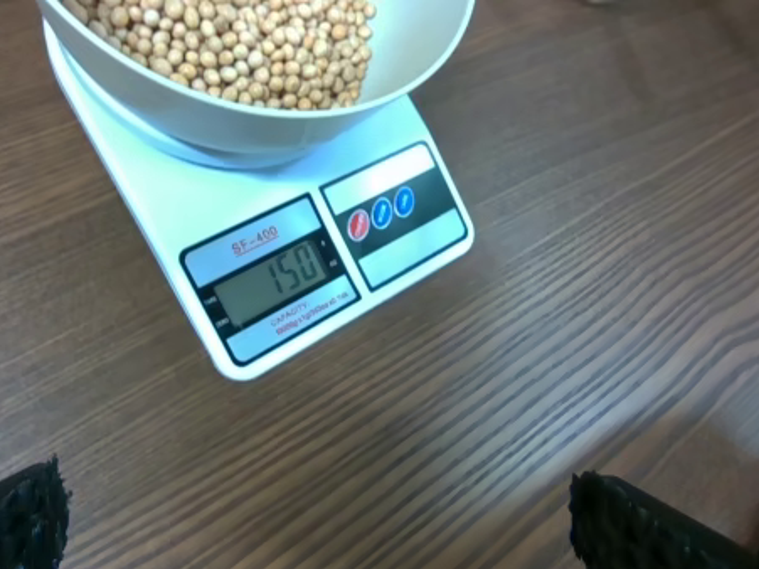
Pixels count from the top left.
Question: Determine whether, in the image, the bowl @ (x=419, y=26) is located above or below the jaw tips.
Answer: above

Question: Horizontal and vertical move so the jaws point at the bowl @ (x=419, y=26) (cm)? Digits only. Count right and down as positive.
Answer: (3.6, -7.7)

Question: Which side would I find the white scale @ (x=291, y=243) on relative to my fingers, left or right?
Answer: left

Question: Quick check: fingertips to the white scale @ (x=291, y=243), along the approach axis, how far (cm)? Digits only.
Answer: 16.4

